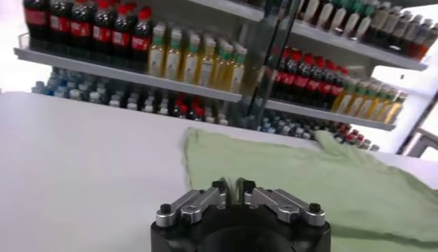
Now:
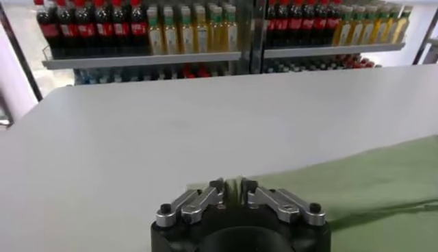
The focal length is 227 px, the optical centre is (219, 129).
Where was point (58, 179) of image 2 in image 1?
out of view
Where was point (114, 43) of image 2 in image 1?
[108, 51]
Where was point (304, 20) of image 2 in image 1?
[310, 81]
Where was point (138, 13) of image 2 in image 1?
[143, 27]
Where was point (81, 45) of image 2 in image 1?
[68, 43]
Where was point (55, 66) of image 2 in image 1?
[28, 57]
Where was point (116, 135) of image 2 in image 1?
[63, 194]
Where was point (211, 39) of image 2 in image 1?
[215, 74]
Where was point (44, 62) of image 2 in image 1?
[16, 50]
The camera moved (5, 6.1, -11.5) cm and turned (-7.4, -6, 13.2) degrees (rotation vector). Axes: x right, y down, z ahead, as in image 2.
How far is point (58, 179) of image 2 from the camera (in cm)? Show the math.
In image 1: out of view, so can't triangulate
Estimated depth ~ 29.7 cm
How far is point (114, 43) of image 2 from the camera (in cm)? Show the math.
In image 1: (108, 51)
Lens distortion: small
With the camera's turn undone = (108, 51) rotated by (7.4, 6, -13.2) degrees = (114, 47)
Parallax in y = 47 - 43 = 4 px, too small to triangulate
Estimated depth ~ 101.5 cm
